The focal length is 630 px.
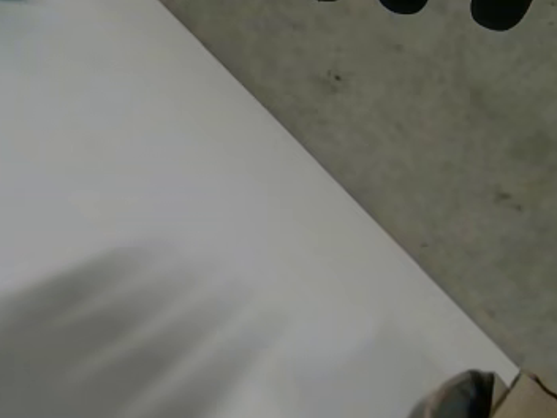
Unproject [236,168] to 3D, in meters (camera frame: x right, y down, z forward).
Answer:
(-0.034, -0.032, 0.494)

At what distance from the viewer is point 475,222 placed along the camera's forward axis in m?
0.644

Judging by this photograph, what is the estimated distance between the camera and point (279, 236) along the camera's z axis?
18.05 inches

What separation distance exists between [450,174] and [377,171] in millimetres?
72

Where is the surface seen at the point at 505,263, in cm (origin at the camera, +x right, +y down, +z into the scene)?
(22.3, 5.4, 64.1)

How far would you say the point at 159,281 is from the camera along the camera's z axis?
1.027ft

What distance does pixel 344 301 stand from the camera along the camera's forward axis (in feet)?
1.491

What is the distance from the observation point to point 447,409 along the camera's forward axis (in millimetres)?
380

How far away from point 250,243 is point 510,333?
35.9 cm

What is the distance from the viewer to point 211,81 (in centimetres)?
61.9

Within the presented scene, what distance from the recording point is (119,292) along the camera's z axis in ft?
0.936

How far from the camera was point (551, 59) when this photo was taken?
1.955 ft

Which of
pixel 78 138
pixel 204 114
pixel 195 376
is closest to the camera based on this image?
pixel 195 376

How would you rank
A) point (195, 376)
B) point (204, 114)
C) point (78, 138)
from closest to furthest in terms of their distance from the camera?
point (195, 376) → point (78, 138) → point (204, 114)

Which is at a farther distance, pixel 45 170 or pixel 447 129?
pixel 447 129

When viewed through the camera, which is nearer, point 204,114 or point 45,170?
point 45,170

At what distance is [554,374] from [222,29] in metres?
0.497

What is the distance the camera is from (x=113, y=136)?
1.268ft

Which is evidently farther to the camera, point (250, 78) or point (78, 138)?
point (250, 78)

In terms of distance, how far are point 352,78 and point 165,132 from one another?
27.3cm

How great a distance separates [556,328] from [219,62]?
44.3 centimetres

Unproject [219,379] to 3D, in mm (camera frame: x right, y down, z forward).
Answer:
(-28, 80, 291)

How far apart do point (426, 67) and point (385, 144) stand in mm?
85
